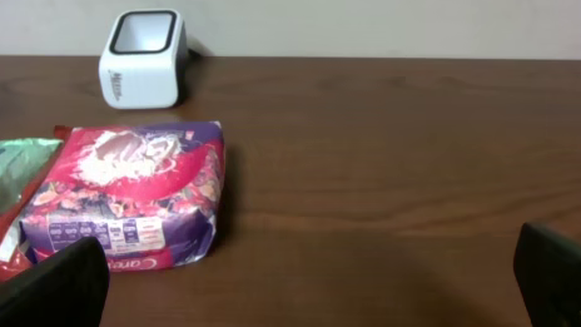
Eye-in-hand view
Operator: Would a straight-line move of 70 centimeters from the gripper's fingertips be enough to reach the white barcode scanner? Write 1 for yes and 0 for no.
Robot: 1
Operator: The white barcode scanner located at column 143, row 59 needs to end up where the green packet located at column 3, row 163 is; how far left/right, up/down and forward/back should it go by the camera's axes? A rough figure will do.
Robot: left by 7 centimeters; down by 10 centimeters; back by 13 centimeters
